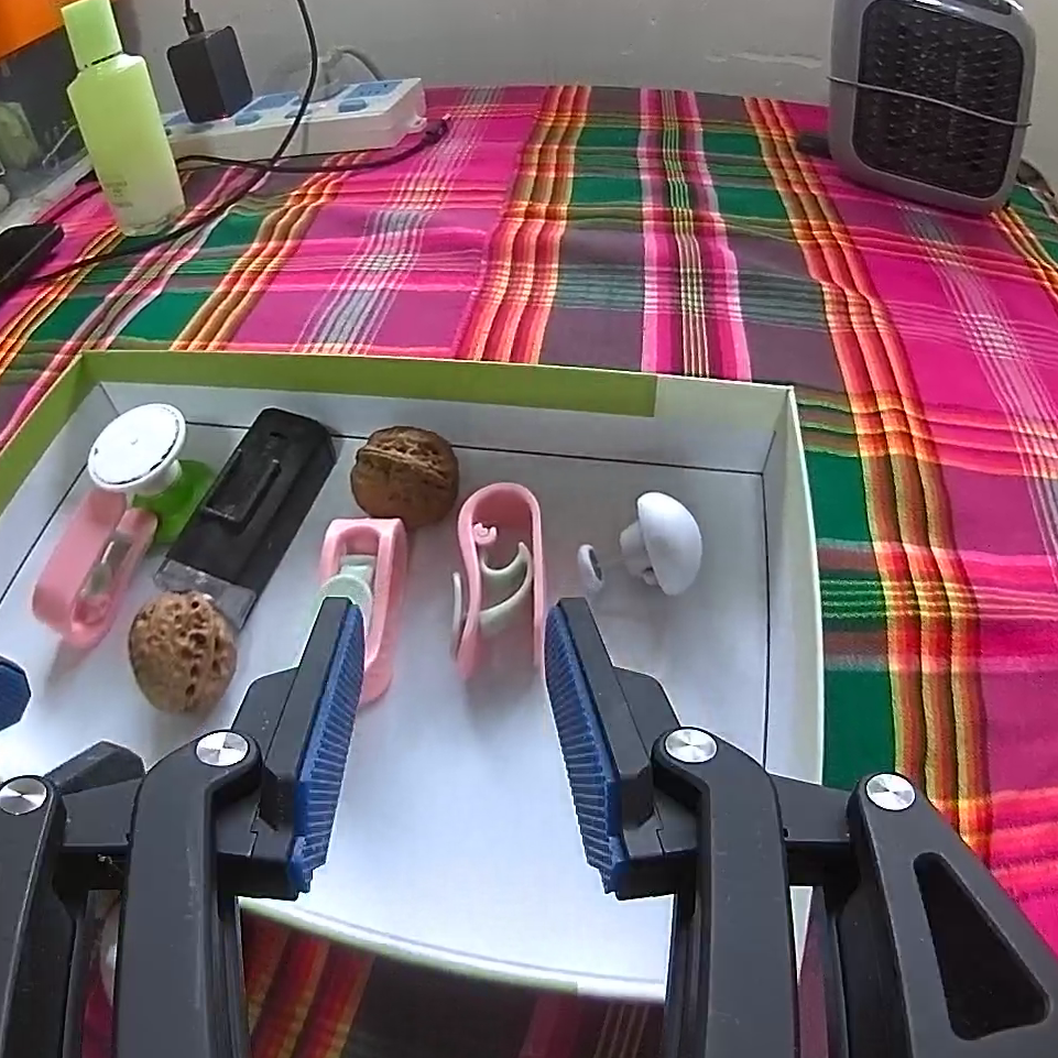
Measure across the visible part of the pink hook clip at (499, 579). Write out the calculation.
Physical size ≈ 2.2 cm
Edge pixels: (453, 581), (543, 579)
Size in pixels = √((543 − 453)² + (581 − 579)²) = 90 px
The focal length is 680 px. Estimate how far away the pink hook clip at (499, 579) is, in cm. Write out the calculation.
Depth = focal length × physical size / size in pixels = 680 × 2.2 / 90 = 16.6 cm
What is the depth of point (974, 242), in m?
0.265
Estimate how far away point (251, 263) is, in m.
0.320
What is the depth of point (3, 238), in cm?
39.3
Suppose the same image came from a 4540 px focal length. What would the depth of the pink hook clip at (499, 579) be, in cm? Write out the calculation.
Depth = focal length × physical size / size in pixels = 4540 × 2.2 / 90 = 111.0 cm
